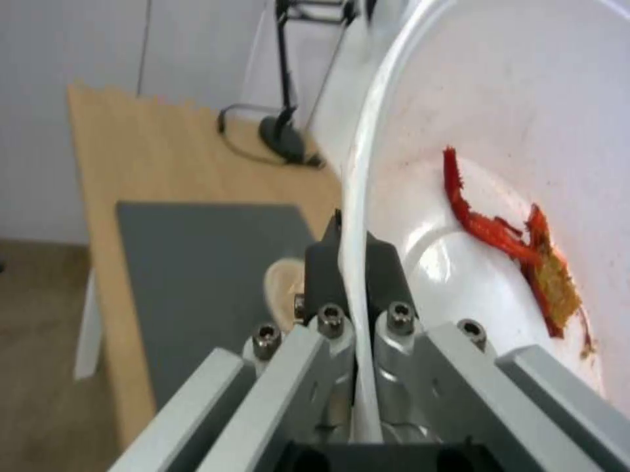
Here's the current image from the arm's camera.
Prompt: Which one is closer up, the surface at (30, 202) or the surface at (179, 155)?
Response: surface at (179, 155)

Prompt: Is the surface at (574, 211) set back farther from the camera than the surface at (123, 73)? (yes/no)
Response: no

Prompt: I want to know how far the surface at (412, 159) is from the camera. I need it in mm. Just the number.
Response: 198

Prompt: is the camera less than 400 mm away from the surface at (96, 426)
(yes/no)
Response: no

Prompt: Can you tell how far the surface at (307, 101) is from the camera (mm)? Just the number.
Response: 1084

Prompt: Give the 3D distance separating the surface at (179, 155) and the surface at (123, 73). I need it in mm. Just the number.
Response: 565

